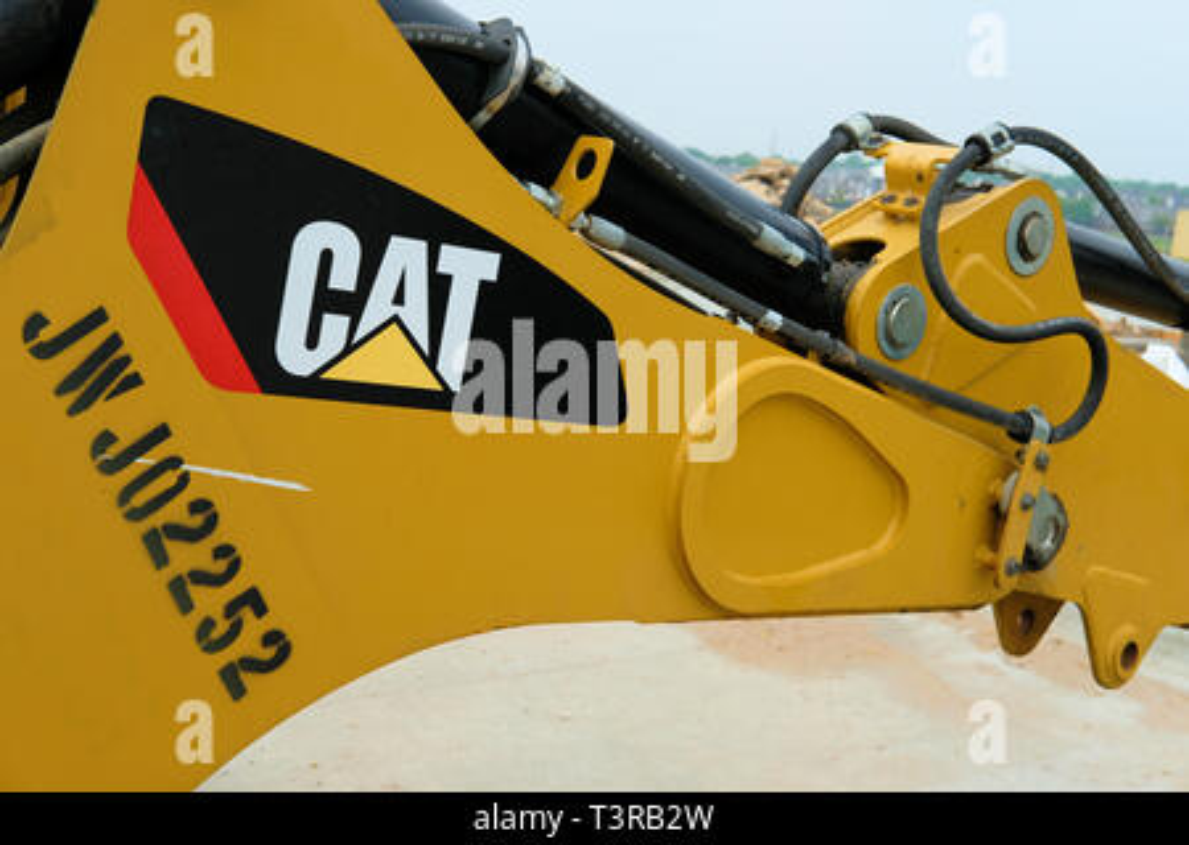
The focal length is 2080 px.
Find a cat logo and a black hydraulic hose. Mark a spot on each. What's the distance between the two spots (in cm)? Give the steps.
Cat logo: pixel (334, 273), depth ≈ 224.8 cm
Black hydraulic hose: pixel (799, 331), depth ≈ 270.3 cm
Difference in the image plane ≈ 54.8 cm
Depth difference = 270.3 − 224.8 = 45.5 cm
Distance = √(difference in the image plane² + depth difference²) = √(54.8² + 45.5²) = 71.2 cm
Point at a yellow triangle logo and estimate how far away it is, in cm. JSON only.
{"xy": [387, 363], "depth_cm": 228.5}
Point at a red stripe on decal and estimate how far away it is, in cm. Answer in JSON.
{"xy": [183, 291], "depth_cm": 216.9}
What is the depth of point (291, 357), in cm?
223.2
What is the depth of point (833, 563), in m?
2.78
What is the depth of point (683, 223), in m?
2.73
